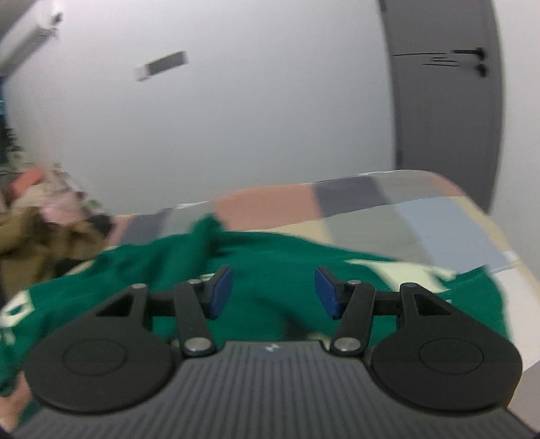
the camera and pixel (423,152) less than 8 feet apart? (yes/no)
yes
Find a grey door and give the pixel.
(445,111)
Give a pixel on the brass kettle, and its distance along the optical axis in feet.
brass kettle not visible
